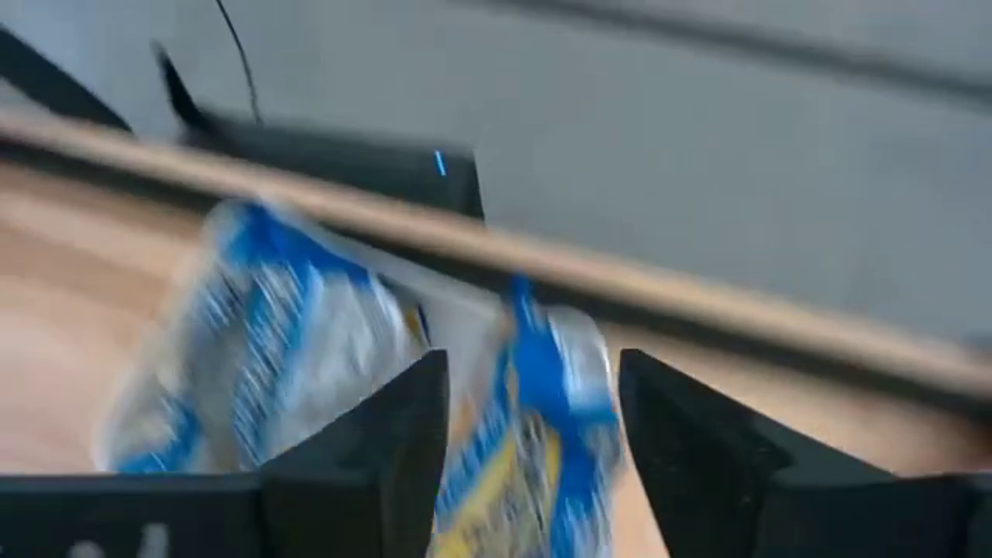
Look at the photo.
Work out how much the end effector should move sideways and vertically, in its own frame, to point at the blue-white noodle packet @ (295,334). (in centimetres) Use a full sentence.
The gripper should go 9.9 cm to the left and 4.6 cm down.
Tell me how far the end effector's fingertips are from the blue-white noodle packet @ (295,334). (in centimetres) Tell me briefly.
approx 15.3 cm
